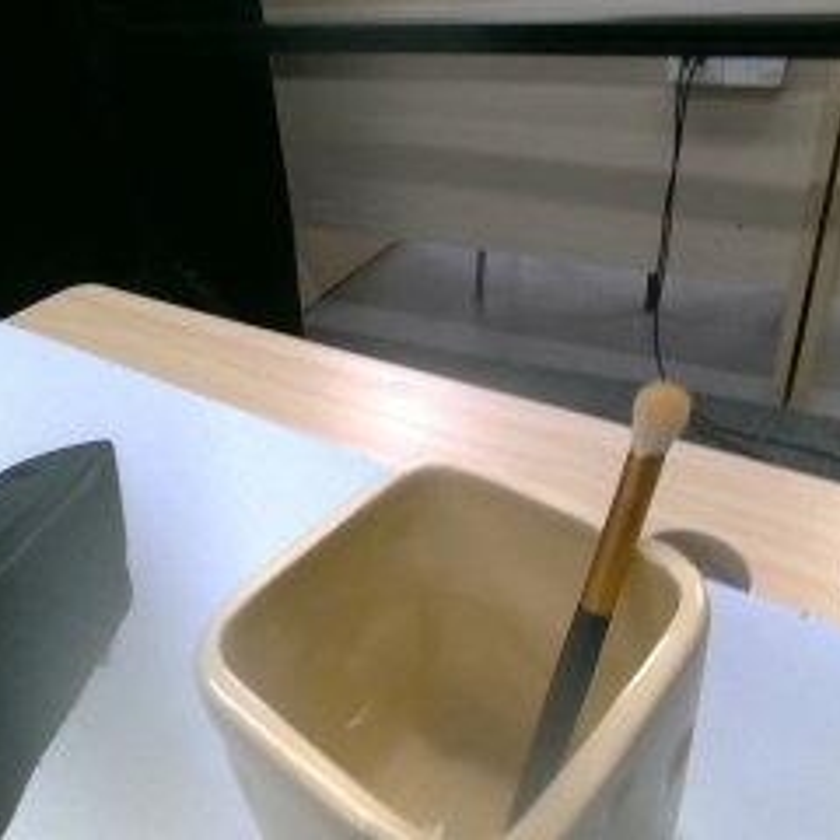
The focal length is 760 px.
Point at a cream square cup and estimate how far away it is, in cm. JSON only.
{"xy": [379, 645], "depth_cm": 20.8}
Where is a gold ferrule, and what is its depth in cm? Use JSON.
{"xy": [645, 463], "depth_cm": 15.2}
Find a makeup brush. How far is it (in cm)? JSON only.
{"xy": [663, 404], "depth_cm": 14.9}
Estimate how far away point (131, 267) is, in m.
1.506
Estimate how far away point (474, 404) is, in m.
0.438
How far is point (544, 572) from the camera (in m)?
0.187
